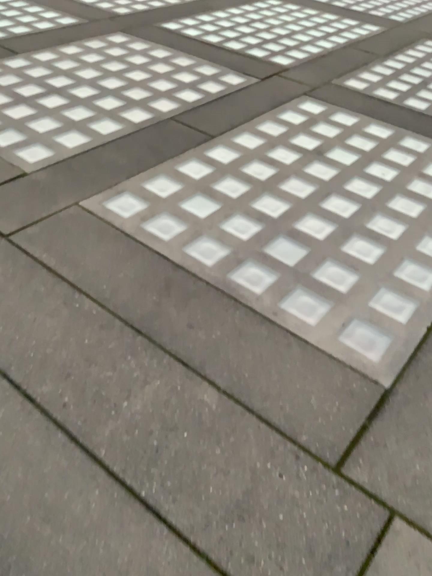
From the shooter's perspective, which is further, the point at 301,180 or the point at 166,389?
the point at 301,180

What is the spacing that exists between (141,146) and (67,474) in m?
2.12

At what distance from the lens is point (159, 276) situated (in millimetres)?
2094

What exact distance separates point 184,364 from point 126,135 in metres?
1.90

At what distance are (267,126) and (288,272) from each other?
5.22ft

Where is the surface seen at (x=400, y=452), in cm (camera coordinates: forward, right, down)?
(154, 59, 54)

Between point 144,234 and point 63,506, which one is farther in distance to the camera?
point 144,234

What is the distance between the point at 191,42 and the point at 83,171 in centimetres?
264

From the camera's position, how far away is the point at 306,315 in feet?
6.49

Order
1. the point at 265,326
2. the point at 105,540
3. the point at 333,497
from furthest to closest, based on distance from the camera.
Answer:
the point at 265,326
the point at 333,497
the point at 105,540

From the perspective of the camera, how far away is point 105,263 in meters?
2.13

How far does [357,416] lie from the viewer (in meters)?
1.64

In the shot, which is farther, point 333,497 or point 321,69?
point 321,69

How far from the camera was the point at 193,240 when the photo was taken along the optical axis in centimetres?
232

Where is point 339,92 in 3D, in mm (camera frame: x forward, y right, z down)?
(4008, 1033, -1571)

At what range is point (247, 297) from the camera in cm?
202

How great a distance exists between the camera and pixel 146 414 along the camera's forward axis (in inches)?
62.1

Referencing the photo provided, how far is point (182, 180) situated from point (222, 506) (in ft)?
6.05

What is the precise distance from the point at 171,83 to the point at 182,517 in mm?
3364

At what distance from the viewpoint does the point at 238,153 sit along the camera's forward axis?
3043mm

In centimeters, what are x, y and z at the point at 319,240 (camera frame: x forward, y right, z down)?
(239, 52, -20)

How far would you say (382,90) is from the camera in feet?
13.5

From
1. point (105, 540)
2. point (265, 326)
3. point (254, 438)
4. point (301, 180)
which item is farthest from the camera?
point (301, 180)
